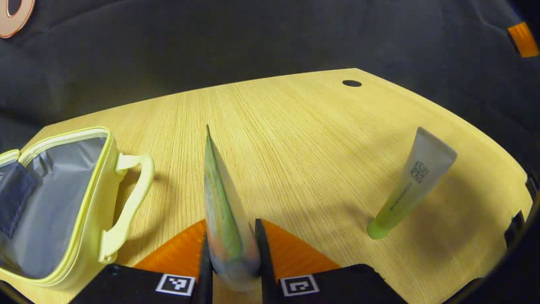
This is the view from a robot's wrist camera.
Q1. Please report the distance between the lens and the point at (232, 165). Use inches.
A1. Maybe 11.3 inches.

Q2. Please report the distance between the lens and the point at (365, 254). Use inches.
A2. Maybe 6.7 inches.

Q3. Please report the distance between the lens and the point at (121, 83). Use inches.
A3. Maybe 17.5 inches.

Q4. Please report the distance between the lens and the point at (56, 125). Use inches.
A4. Maybe 15.8 inches.

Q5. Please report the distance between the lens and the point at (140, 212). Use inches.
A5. Maybe 8.3 inches.

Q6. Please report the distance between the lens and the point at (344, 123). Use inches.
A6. Maybe 14.5 inches.

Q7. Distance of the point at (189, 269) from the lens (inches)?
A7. Estimated at 3.1 inches.

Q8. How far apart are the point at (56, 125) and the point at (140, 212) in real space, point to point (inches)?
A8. It's about 22.3 inches.

